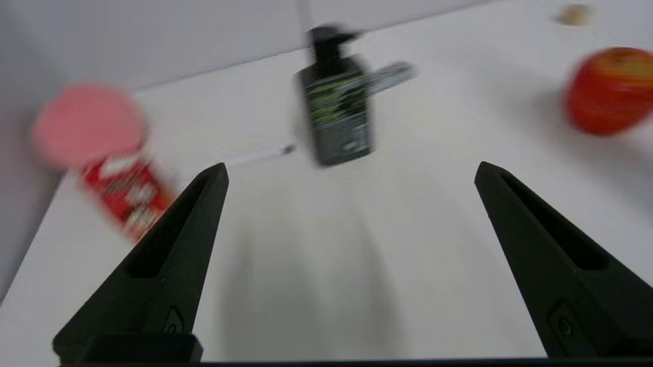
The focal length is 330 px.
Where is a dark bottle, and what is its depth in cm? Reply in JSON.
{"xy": [332, 79], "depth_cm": 28.5}
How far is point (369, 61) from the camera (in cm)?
51.7
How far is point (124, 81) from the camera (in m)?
0.546
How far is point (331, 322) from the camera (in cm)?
24.1
